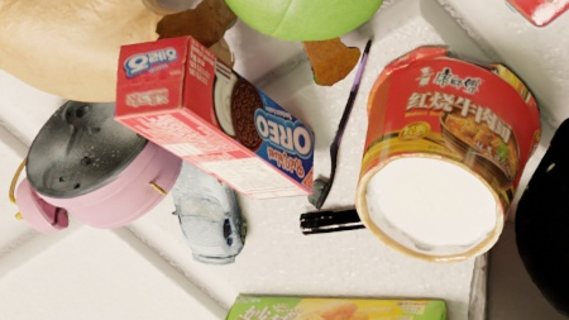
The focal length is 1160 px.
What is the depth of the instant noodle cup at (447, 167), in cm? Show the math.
Endpoints: (444, 47), (444, 261)
Actual size ~ 15.9 cm
Size in pixels = 261 - 47 = 214 px
Depth = focal length * actual size / size in pixels = 1160 * 15.9 / 214 = 86.2 cm
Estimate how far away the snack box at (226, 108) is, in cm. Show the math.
Endpoints: (118, 57), (313, 174)
Actual size ~ 16.6 cm
Size in pixels = sqrt((313 - 118)**2 + (174 - 57)**2) = 227 px
Depth = focal length * actual size / size in pixels = 1160 * 16.6 / 227 = 84.8 cm
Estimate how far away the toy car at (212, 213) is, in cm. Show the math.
Endpoints: (192, 165), (214, 264)
Actual size ~ 8.7 cm
Size in pixels = sqrt((214 - 192)**2 + (264 - 165)**2) = 101 px
Depth = focal length * actual size / size in pixels = 1160 * 8.7 / 101 = 99.9 cm
